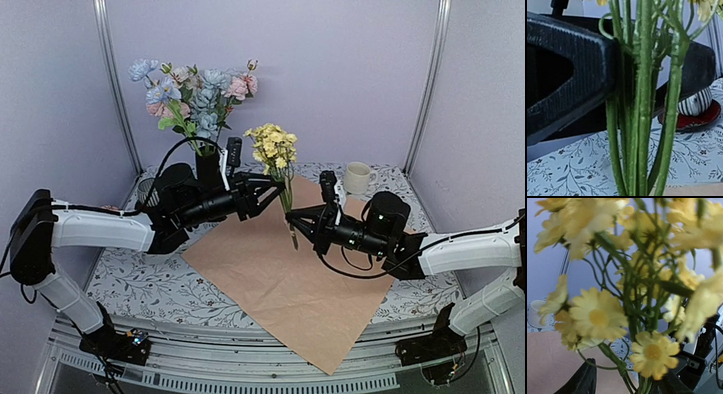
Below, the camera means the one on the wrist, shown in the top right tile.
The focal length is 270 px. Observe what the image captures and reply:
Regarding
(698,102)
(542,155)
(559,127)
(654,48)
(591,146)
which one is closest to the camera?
(654,48)

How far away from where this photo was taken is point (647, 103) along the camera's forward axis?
75 mm

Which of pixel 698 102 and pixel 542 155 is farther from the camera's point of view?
pixel 542 155

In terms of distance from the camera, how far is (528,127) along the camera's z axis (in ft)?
0.34

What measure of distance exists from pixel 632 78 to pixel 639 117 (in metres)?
0.01

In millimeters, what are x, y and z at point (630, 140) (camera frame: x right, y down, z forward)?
(2, 13, 81)

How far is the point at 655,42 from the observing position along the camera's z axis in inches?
2.92

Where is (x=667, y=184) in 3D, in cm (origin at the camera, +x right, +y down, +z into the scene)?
(7.6, 15.6, 46.7)

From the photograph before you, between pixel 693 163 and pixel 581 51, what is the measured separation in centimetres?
46.7

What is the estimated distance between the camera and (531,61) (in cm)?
11.5

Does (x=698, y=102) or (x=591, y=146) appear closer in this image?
(x=698, y=102)

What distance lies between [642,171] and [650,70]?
3.0cm

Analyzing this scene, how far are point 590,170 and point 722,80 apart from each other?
499mm

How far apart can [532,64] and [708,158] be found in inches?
17.91

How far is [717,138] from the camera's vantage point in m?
0.55

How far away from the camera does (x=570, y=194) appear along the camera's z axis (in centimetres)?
50.9

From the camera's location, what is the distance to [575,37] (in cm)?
8.4

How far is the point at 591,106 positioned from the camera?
0.09 m

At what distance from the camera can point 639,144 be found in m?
0.08

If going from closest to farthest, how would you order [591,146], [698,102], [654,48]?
[654,48], [698,102], [591,146]

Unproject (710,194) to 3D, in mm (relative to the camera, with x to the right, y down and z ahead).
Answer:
(141, 158, 411)

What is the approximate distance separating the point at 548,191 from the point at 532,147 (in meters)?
0.22
